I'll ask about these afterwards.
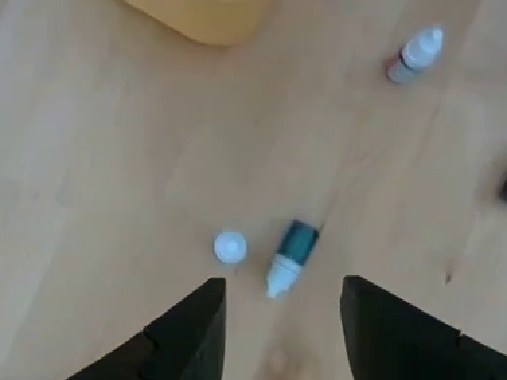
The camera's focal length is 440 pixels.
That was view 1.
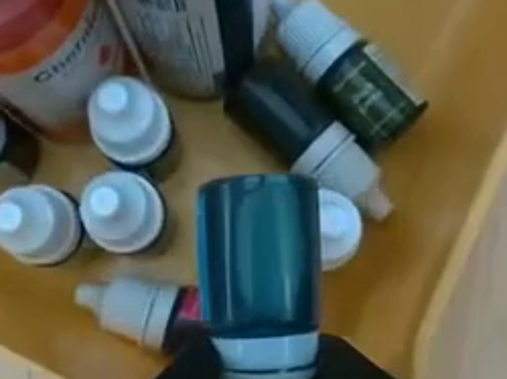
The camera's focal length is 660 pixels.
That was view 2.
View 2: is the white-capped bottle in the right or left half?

left

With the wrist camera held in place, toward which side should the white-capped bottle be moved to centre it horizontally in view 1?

left

